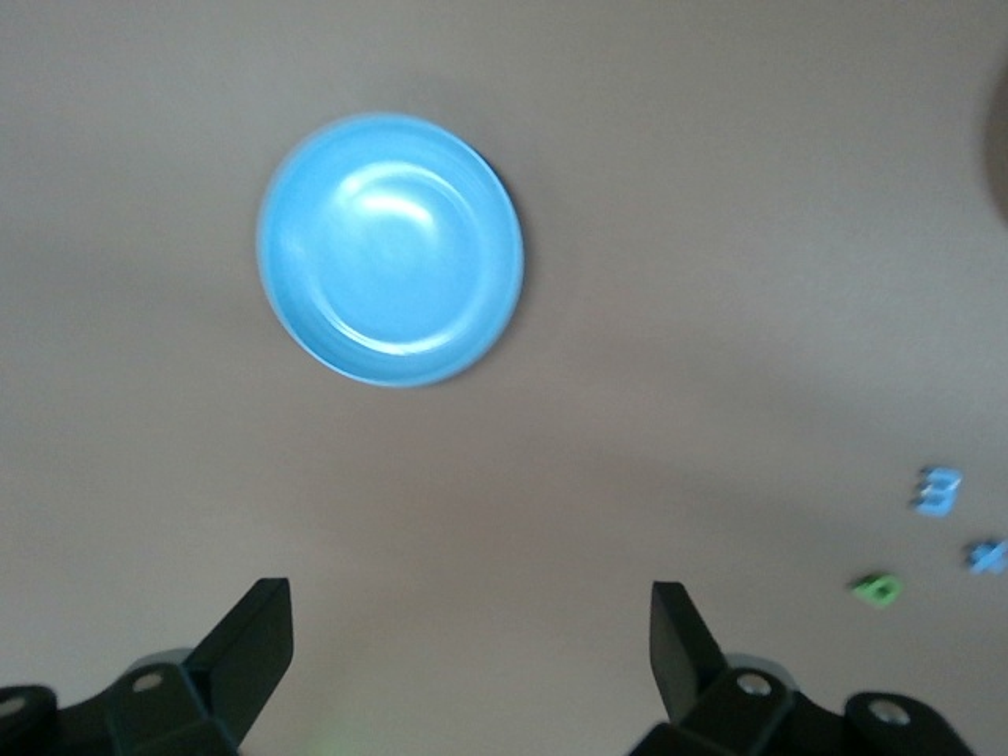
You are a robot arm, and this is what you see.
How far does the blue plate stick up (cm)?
2.4cm.
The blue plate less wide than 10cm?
No.
